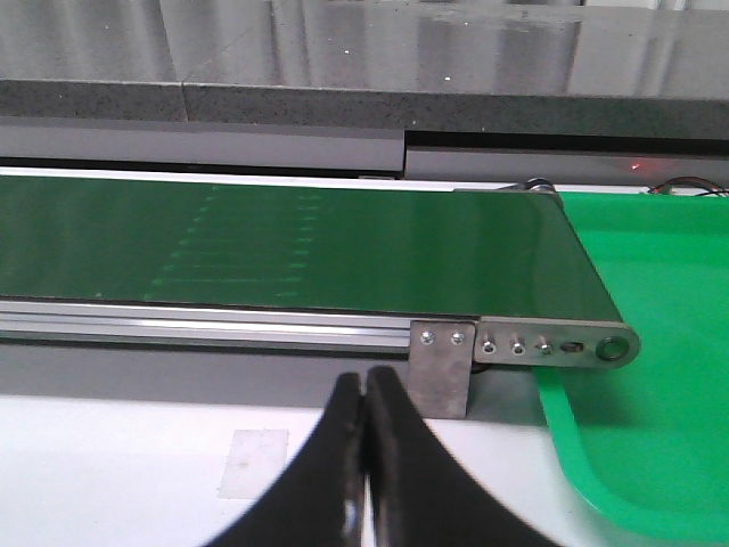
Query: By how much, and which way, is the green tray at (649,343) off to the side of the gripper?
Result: 7.4 inches right
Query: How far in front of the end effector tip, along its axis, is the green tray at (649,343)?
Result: 9.3 inches
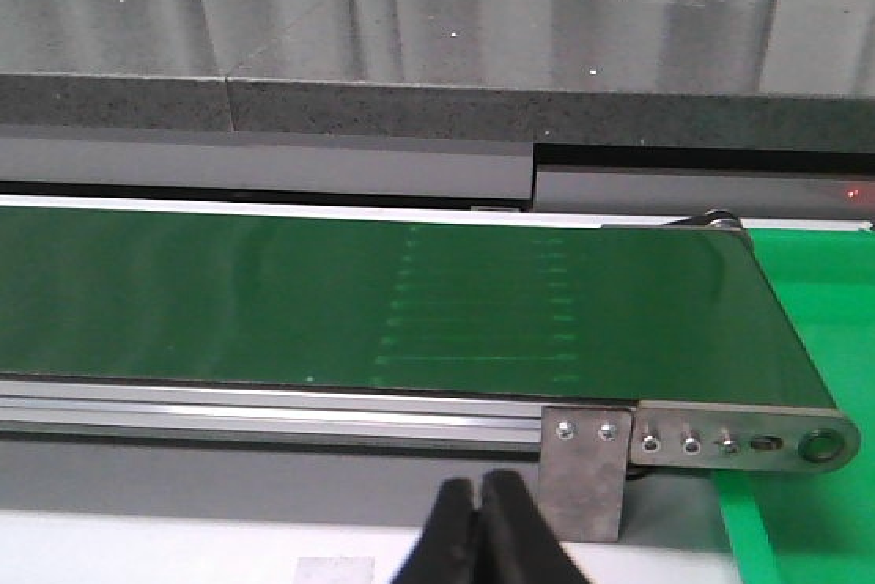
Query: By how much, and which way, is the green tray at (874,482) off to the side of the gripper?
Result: 6.9 inches right
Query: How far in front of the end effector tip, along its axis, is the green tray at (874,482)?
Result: 8.1 inches
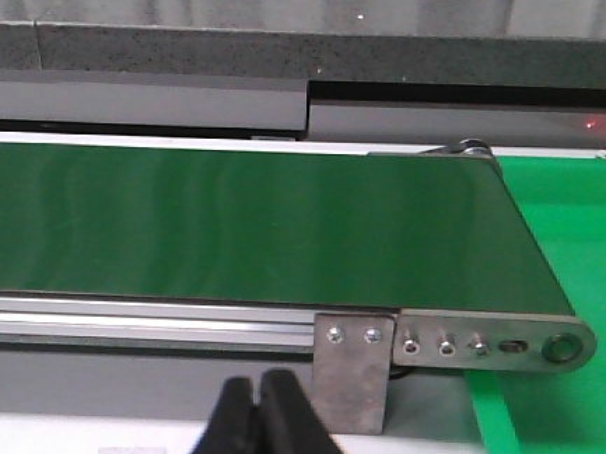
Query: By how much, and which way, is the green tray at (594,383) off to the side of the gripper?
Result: 6.6 inches right
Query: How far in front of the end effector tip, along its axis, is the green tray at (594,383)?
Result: 8.1 inches
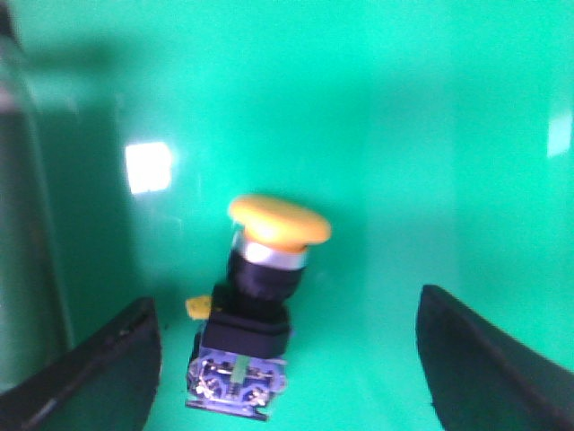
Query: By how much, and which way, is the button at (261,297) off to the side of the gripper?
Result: 0.4 inches left
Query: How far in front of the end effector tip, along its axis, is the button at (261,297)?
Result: 1.4 inches
